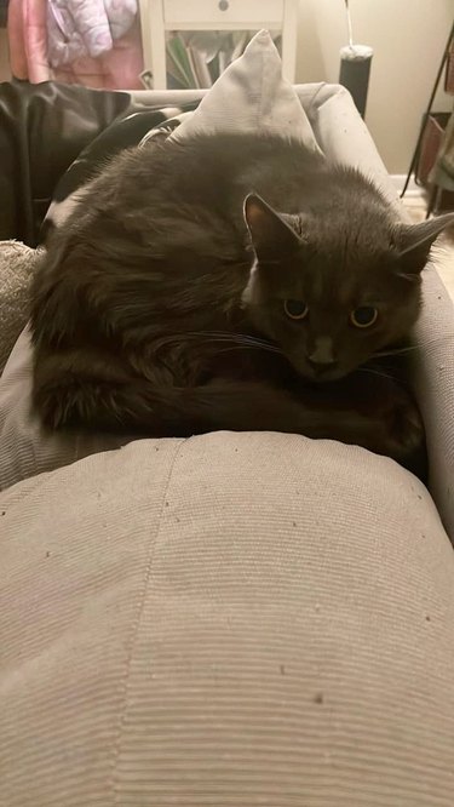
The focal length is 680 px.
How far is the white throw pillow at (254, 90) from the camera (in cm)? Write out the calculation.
Edges: (171, 134), (314, 134)
Real size: about 32.8 cm
Size in pixels = 314 - 171 = 143 px
Depth = focal length * real size / size in pixels = 680 * 32.8 / 143 = 156.0 cm
